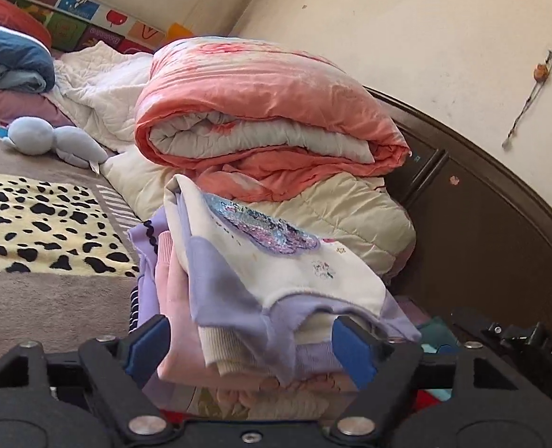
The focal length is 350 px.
How much is the distance from pixel (548, 152) to pixel (345, 54)?
[1] 18.2 cm [2] 37.8 cm [3] 78.7 cm
3
How much is the distance from pixel (445, 297) to pixel (271, 167)?
[1] 53.3 cm [2] 30.2 cm [3] 93.8 cm
1
How much is the distance from pixel (327, 50) to pixel (408, 288)?
[1] 46.3 cm [2] 92.7 cm [3] 65.5 cm
2
